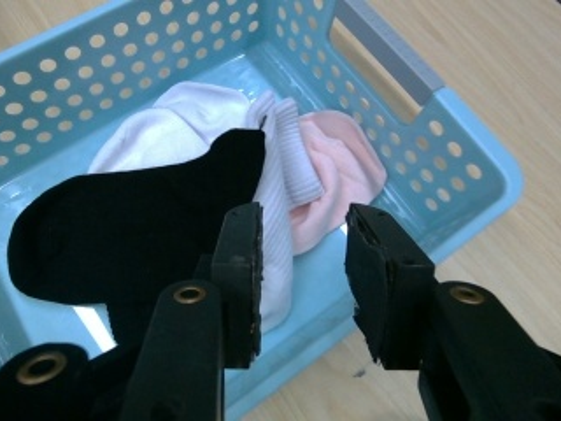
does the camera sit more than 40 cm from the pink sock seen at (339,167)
no
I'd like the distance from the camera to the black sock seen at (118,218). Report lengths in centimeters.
23.1
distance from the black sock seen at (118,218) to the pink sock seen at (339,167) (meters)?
0.143
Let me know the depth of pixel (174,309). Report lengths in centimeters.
6.6
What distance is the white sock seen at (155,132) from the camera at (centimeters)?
24.9
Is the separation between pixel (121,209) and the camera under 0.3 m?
yes
